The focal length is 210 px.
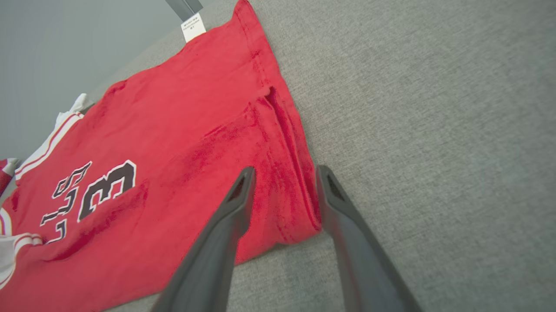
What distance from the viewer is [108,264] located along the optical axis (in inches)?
6.06

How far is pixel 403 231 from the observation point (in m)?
0.098

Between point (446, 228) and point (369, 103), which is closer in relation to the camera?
point (446, 228)

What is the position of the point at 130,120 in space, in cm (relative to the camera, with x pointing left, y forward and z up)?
(15.3, 22.0, 3.7)

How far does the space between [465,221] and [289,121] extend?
0.101 m

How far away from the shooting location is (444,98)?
0.112 metres

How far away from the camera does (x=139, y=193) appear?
0.549 ft

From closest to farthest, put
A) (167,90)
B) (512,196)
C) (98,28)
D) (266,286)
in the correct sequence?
(512,196)
(266,286)
(167,90)
(98,28)

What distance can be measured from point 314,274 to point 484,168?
9.4 centimetres

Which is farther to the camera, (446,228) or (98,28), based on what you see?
(98,28)

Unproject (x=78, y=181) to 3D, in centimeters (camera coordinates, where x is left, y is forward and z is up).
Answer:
(20.8, 21.6, -2.7)

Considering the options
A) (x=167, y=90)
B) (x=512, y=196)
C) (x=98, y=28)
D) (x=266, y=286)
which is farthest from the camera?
(x=98, y=28)

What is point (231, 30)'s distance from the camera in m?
0.215

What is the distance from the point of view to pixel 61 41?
1.605 ft

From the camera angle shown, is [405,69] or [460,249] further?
[405,69]

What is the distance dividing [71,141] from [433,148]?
0.364 m

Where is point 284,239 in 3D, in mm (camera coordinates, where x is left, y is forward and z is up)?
(-4, 118, -46)

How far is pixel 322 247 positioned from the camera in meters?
0.109

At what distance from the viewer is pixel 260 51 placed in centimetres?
18.0

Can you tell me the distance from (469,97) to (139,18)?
65.3 cm

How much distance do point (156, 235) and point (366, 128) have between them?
154 mm

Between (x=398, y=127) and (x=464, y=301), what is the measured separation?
0.081m

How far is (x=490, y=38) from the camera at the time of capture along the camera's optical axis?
11.5 cm
